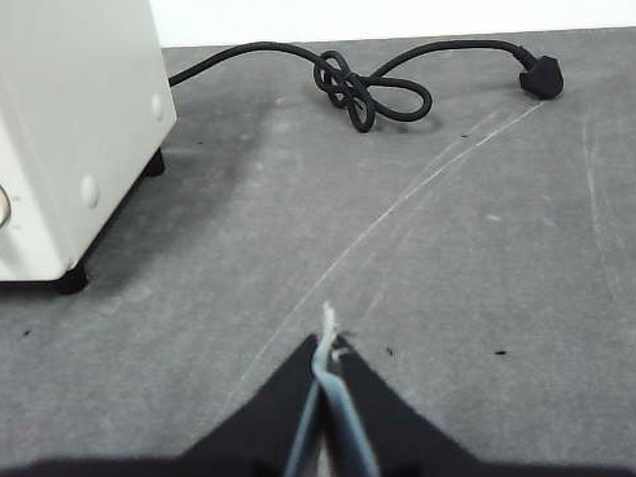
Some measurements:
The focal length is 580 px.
- I'd like the distance from the camera to pixel column 222, row 171.
a: 45.9 cm b: 24.5 cm c: 13.1 cm d: 7.0 cm
- a
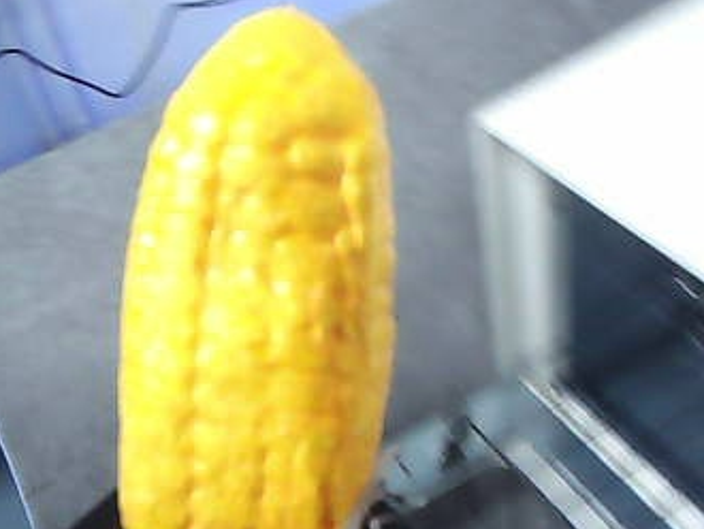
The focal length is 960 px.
- I'd like the distance from the camera to pixel column 269, row 271.
a: 4.9 cm b: 7.2 cm c: 10.7 cm d: 3.3 cm
- c
